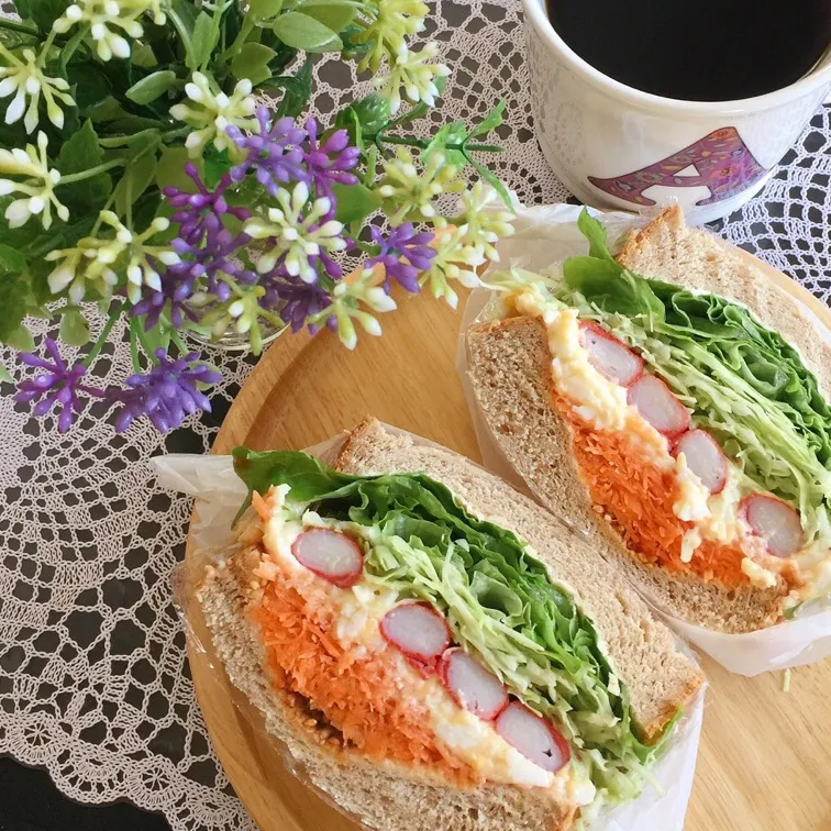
Would the sandwich half at x=440, y=653 go between two walls 20 cm apart? -> yes
Next: overall length of the sandwich half at x=440, y=653. I need it in cm. No need to be exact. Just the number. -> 13
Can u tell how long the ruffled lettuce at x=477, y=600 is
I need it in cm. No need to be exact. Just the number. -> 13
